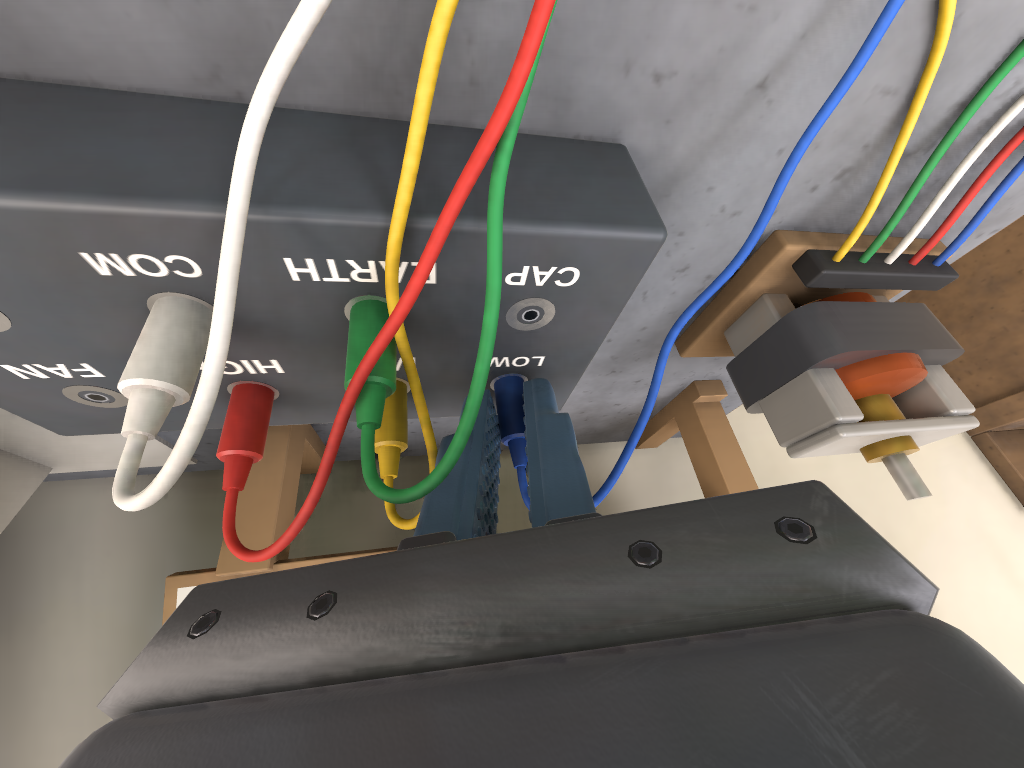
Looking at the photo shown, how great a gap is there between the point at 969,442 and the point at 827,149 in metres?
0.628

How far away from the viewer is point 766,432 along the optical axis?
45.3 centimetres

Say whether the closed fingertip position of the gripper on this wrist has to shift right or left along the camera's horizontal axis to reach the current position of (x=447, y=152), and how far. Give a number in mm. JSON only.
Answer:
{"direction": "left", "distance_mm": 17}

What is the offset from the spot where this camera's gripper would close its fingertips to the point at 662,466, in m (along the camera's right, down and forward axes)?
(0.161, 0.079, 0.255)

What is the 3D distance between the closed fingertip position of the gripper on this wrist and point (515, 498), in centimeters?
23.5

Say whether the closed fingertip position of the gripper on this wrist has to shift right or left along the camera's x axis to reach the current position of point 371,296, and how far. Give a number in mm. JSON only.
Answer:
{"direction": "left", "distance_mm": 39}

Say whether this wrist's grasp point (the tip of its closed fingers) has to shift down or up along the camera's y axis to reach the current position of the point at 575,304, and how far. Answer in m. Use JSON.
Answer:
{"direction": "up", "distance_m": 0.034}

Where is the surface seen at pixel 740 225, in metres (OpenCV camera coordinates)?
(0.097, -0.067, 0.161)

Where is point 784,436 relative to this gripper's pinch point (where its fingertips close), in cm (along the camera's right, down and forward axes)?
(12.5, 1.5, 2.2)

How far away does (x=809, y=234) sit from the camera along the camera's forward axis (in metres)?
0.166

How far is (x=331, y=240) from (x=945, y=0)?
0.557ft

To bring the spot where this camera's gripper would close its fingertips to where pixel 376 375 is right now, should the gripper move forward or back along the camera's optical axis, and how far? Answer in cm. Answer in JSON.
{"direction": "back", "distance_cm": 5.6}

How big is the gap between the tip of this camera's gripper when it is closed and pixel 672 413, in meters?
0.208

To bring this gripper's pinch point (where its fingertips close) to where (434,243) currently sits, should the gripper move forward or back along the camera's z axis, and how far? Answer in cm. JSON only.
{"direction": "back", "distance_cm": 7.3}

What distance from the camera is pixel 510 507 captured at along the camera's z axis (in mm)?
360

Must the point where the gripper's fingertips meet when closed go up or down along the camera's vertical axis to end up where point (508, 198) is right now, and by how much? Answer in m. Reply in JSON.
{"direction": "up", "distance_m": 0.056}

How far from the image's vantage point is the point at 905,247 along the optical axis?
0.521 feet

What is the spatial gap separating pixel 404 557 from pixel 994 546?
681 mm

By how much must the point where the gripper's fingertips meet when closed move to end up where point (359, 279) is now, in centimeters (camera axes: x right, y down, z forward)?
(-4.0, -3.6, -5.2)

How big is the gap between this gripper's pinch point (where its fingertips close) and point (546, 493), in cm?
6.7
